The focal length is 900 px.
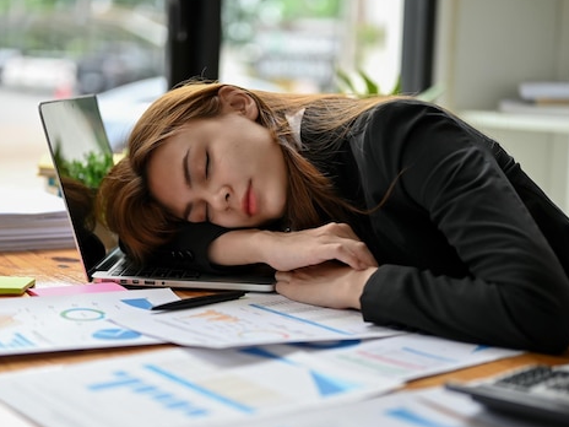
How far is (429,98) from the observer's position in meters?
2.46

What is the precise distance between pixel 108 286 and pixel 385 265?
378 mm

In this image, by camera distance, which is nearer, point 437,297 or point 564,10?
point 437,297

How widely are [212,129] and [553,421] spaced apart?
2.39ft

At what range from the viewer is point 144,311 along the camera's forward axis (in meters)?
1.05

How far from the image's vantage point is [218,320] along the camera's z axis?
3.29 feet

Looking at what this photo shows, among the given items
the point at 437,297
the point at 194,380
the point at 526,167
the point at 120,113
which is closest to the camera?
the point at 194,380

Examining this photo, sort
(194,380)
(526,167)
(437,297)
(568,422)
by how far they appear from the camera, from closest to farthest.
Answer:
1. (568,422)
2. (194,380)
3. (437,297)
4. (526,167)

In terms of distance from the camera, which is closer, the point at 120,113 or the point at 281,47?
the point at 120,113

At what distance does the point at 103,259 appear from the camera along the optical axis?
1368mm

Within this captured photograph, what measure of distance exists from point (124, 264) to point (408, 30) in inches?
66.1

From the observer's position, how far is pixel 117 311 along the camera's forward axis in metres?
1.04

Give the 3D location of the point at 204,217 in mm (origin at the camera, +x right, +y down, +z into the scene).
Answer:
(-119, 6, 1334)

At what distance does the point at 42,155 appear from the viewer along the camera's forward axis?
2131 millimetres

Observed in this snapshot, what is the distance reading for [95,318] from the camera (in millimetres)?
1012

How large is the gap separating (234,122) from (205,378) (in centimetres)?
57

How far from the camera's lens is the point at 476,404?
745mm

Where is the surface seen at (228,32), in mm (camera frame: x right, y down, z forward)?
(-154, -499, 2487)

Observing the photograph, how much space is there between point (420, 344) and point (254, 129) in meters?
0.47

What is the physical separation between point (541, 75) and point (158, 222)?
5.76ft

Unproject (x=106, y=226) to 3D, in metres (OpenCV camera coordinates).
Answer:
(-0.28, 0.02, 1.41)

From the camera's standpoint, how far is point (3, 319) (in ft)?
3.27

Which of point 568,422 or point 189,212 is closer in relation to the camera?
point 568,422
